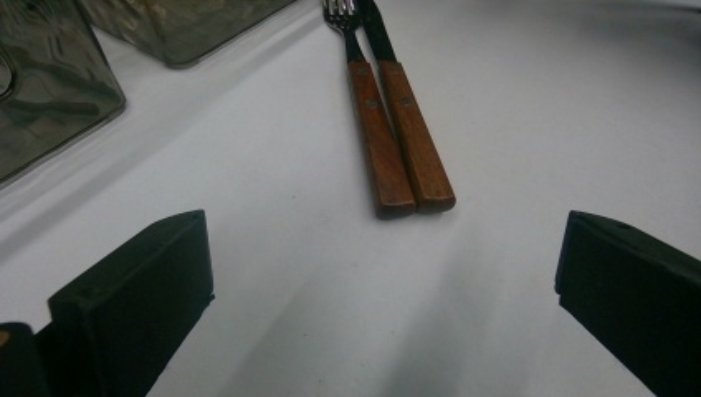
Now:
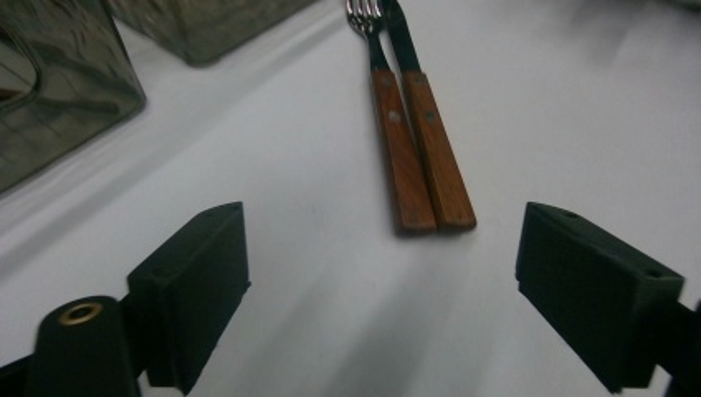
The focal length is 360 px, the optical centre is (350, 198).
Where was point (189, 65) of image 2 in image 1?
[168, 67]
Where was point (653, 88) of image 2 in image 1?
[629, 66]
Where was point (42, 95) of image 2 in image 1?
[17, 98]
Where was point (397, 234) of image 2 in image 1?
[378, 215]
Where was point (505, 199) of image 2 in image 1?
[485, 177]
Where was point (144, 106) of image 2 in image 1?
[124, 107]
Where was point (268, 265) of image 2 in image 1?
[249, 251]
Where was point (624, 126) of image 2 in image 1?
[601, 103]
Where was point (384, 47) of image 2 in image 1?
[360, 41]
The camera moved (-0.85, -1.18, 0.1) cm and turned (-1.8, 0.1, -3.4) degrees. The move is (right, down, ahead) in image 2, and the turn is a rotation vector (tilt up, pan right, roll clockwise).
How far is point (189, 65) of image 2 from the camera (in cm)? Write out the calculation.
Same point in image 1: (168, 67)
Lens distortion: small
With the camera's turn undone = (168, 67) rotated by (1.8, -0.1, 3.4) degrees = (173, 43)
Disparity in y = 43 - 65 = -22 px
Pixels from centre = 43 - 198 = -155 px
Depth = (focal length · move down - pixels from centre · move ahead) / disparity = (360 · (-1.18) - (-155) · 0.1) / (-22) = (-424.8 - (-15.5)) / (-22) = -409.3 / (-22) = 18.6 cm
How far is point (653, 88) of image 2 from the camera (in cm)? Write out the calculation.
Same point in image 1: (629, 66)
Lens distortion: small
With the camera's turn undone = (629, 66) rotated by (1.8, -0.1, 3.4) degrees = (639, 70)
Disparity in y = 70 - 88 = -18 px
Pixels from centre = 70 - 198 = -128 px
Depth = (focal length · move down - pixels from centre · move ahead) / disparity = (360 · (-1.18) - (-128) · 0.1) / (-18) = (-424.8 - (-12.8)) / (-18) = -412 / (-18) = 22.9 cm
